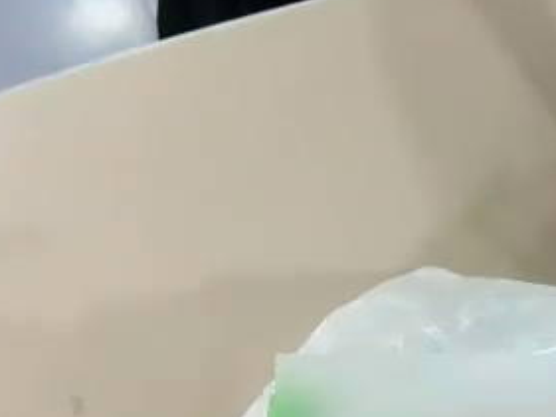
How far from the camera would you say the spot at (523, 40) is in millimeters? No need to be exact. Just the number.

430

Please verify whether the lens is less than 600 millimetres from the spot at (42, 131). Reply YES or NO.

YES

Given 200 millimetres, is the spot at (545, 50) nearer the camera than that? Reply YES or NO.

NO

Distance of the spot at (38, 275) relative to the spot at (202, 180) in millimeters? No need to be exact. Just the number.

107

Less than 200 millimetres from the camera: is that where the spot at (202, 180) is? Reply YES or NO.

NO

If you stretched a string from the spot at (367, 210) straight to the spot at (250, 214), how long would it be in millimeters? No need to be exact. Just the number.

68

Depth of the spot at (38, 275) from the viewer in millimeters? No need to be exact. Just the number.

385

